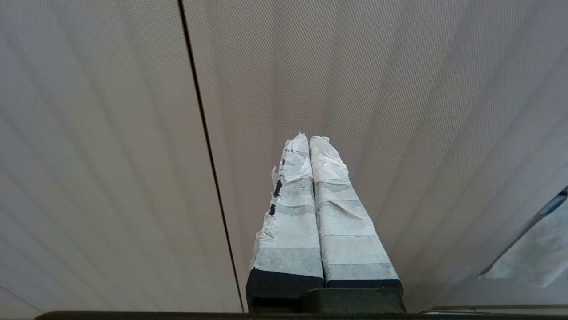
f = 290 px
Operator: How far would I have to move to get from the surface at (397, 84) to the surface at (49, 152) in a straight line in centimeters? Leave out the unit.
Robot: 45.9
Operator: What's the distance from my viewpoint to the surface at (1, 155) in centimeters? Leave out the unit.
Robot: 39.5
Operator: What's farther from the viewpoint: the surface at (317, 56) or the surface at (49, 152)?
Robot: surface at (49, 152)
Operator: Does the camera see the surface at (238, 143) from a shorter distance than the surface at (397, 84)?
Robot: no
Operator: Estimate the true distance between the surface at (405, 134) and the surface at (317, 56). In centimeters, please. Leave out the unit.
Robot: 15.6
